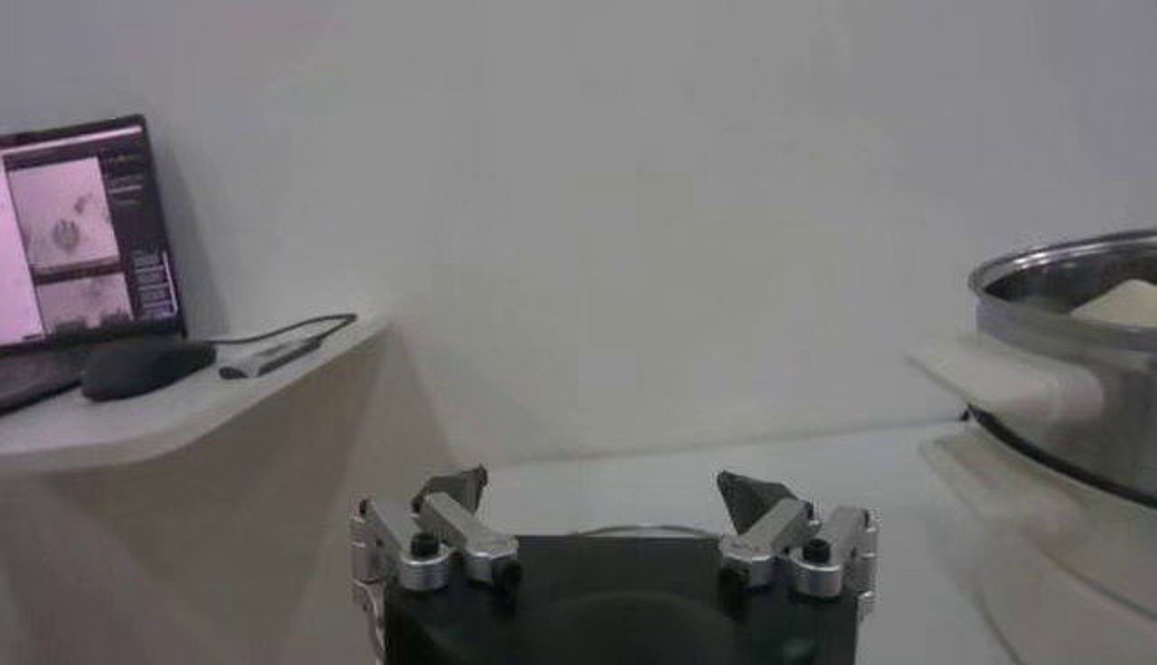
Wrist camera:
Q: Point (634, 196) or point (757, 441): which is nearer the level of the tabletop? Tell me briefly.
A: It's point (757, 441).
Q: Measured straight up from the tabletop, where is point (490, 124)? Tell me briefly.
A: It's 380 millimetres up.
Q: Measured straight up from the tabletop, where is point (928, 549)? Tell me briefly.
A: Its height is 0 millimetres.
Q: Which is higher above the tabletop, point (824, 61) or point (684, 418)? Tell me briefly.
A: It's point (824, 61).
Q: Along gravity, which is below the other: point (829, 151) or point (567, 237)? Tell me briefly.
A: It's point (567, 237).
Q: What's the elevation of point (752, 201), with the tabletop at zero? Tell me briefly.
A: It's 257 millimetres up.
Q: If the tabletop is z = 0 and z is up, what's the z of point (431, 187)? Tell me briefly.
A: Its height is 328 millimetres.
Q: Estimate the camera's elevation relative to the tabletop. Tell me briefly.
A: The camera is at 320 millimetres.
